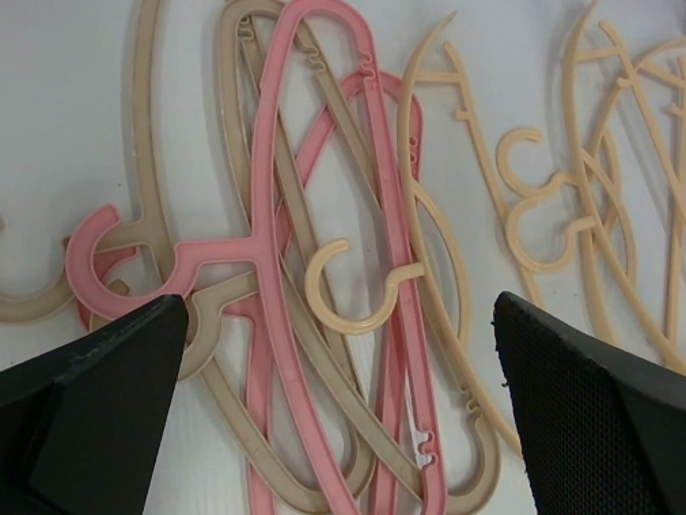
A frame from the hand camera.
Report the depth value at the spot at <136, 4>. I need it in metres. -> 0.386 m
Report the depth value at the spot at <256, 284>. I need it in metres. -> 0.358 m
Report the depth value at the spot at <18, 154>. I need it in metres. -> 0.342 m
